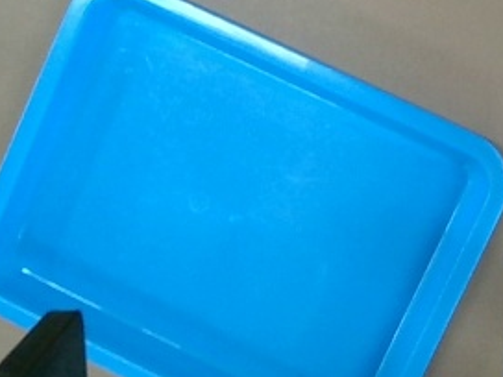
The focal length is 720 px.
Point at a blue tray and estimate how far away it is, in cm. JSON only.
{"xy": [263, 228], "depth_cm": 52.6}
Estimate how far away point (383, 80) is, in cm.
51.8
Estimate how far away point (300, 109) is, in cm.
52.1
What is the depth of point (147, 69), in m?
0.527
